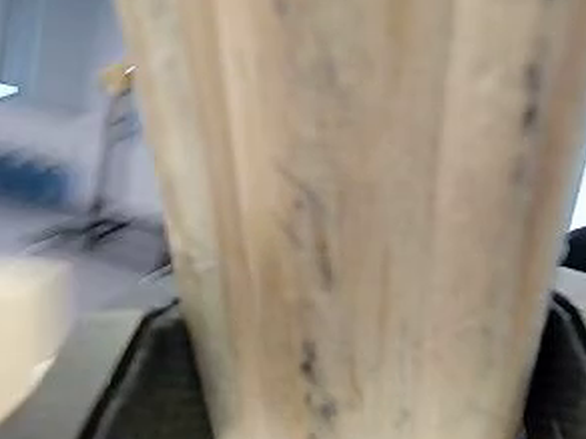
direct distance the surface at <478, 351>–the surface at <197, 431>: 38 millimeters
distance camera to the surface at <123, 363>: 68 millimeters
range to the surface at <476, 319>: 61 millimeters
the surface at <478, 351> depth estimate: 63 millimeters
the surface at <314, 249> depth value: 62 millimeters
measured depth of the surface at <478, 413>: 67 millimeters
